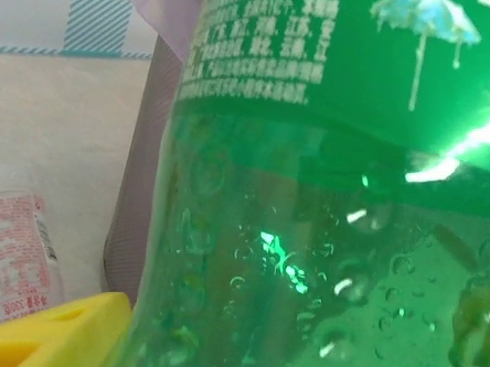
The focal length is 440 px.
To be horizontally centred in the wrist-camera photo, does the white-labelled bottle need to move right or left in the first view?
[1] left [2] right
2
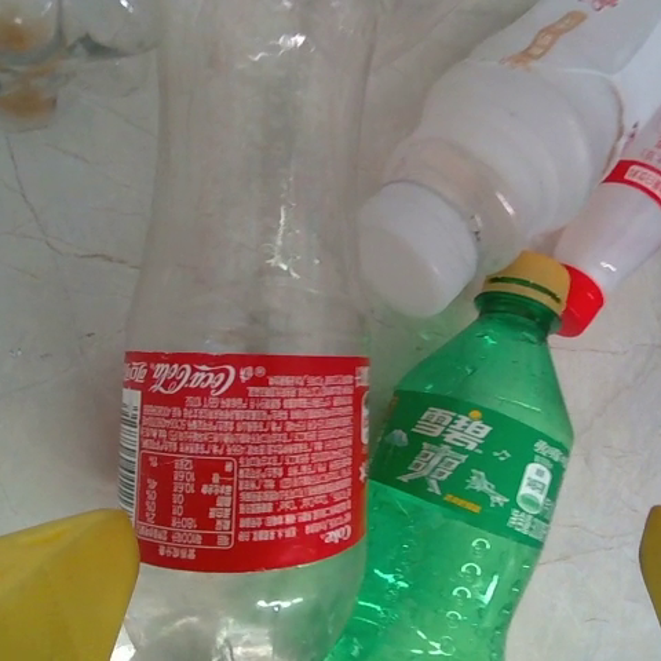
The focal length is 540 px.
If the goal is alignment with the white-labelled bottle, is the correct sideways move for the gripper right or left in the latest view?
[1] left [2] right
2
